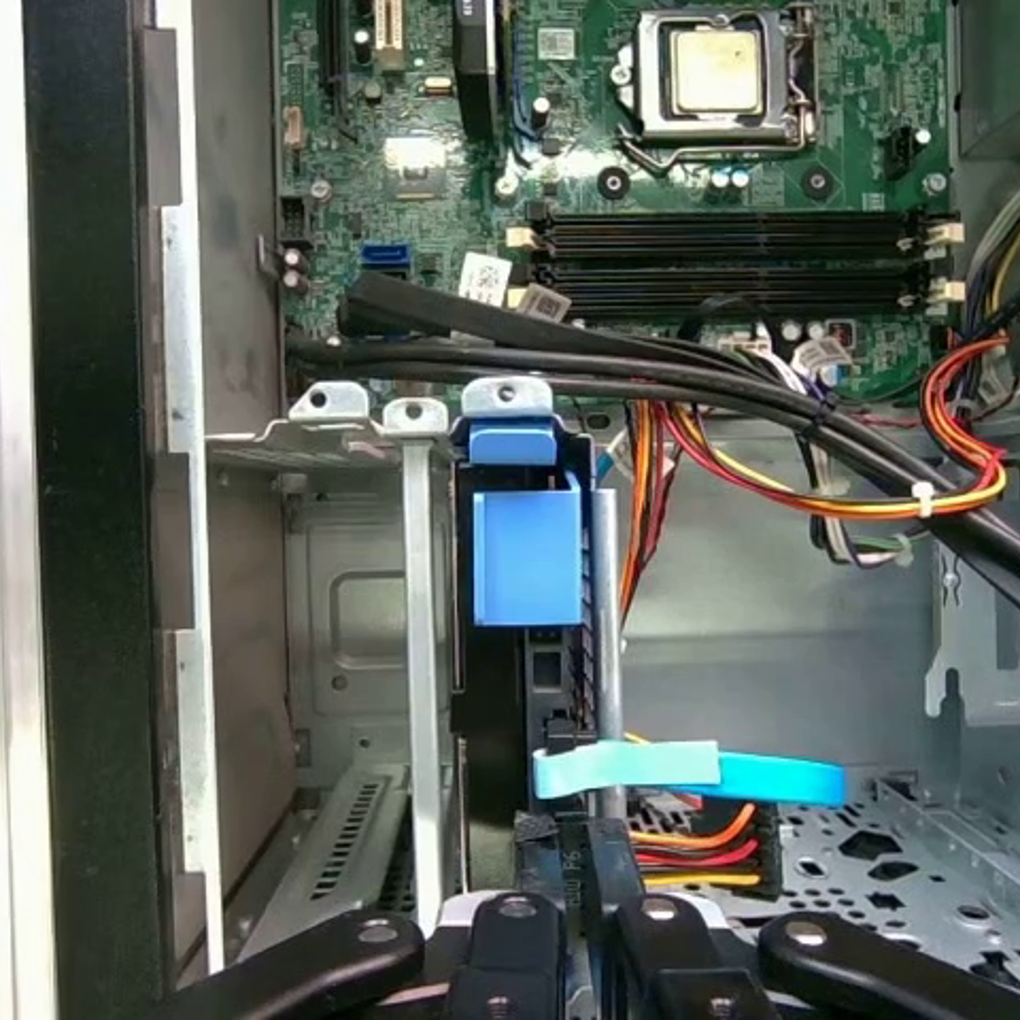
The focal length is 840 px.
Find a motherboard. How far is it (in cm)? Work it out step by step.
Pixel: (651, 160)
Edge pixels: (281, 199), (948, 199)
Span in the image = 948 - 281 = 667 px
Actual span ~ 24.1 cm
Distance = focal length * actual span / span in the image = 840 * 24.1 / 667 = 30.4 cm
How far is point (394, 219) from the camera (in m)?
0.300
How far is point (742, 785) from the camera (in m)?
0.156
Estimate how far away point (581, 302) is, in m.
0.294
